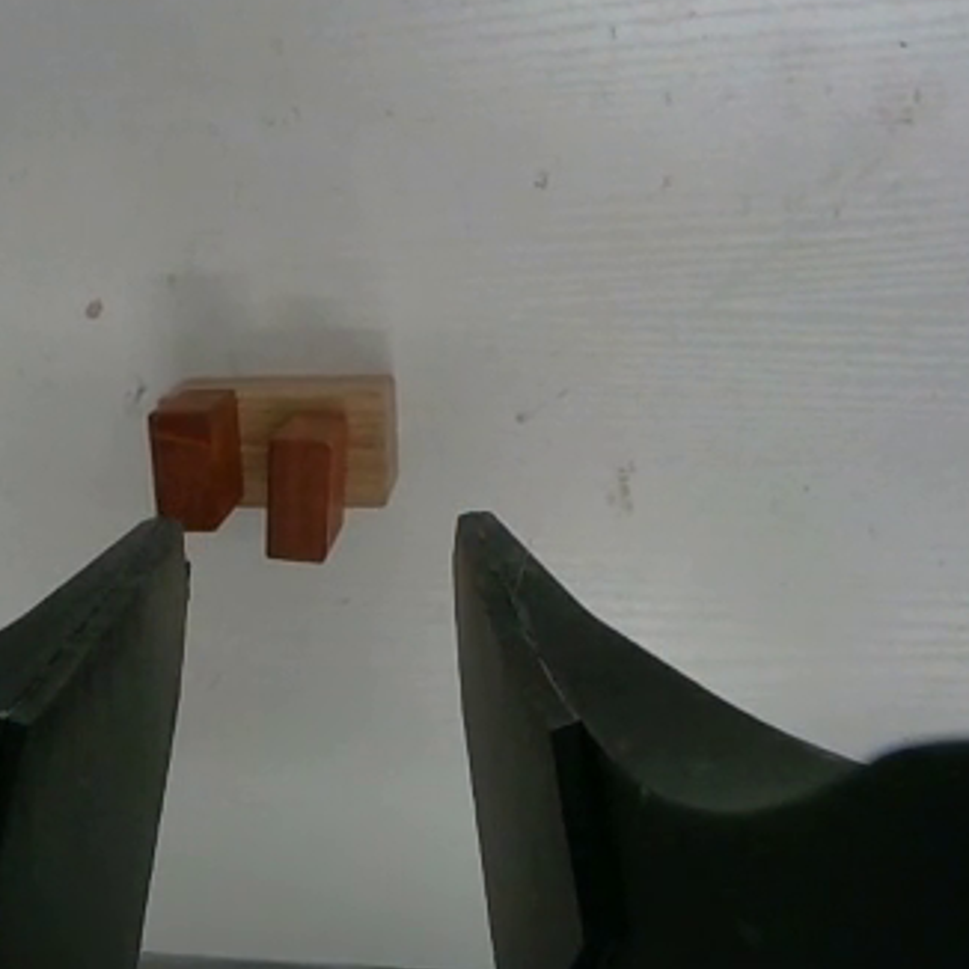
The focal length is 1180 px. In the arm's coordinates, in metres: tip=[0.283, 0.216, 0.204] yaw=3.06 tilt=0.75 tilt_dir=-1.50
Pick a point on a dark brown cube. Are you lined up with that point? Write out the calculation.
Dark brown cube: pixel (197, 423)
Spot straight below the gripper: (432, 369)
Error right in the picture ~ -0.051 m
Error up in the picture ~ -0.006 m
Picture right, in the arm's axes = (cos(yaw), sin(yaw)) = (cos(3.06), sin(3.06)) = (-0.997, 0.082)
Picture up, in the arm's axes = (-sin(yaw), cos(yaw)) = (-0.082, -0.997)
Move = error right * picture right + error up * picture up = -0.051 * (-0.997, 0.082) + (-0.006) * (-0.082, -0.997) = (0.051, 0.002) m
Target = tip + move = (0.283, 0.216) + (0.051, 0.002) = (0.334, 0.218) m
Length of the move = sqrt(0.051**2 + 0.002**2) = 0.051 m
Lined up (within 0.02 m)? 0.051 >= 0.02, so no
